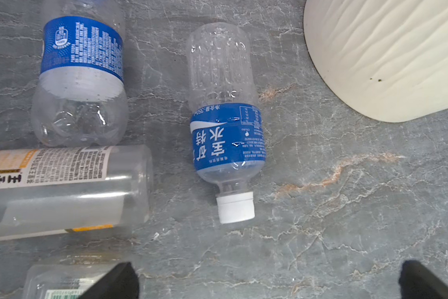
From the camera, which is not to the left of the other, the white-cap blue-label bottle at <226, 124> or the blue-cap bottle at <81, 59>?
Answer:
the white-cap blue-label bottle
Swiping on a touchscreen showing this image from the orange-label bottle at <29, 189> straight over to the white-cap blue-label bottle at <226, 124>, would the swipe go right or left?
Answer:
right
Scanning the photo from top to bottom, which of the white-cap blue-label bottle at <226, 124> or the blue-cap bottle at <81, 59> would you reach first?
Answer:
the blue-cap bottle
To extend this photo's scene beyond the gripper, continuing away from the green-white label bottle at <51, 296>, should I add canvas on the right or left edge?
Answer:
right
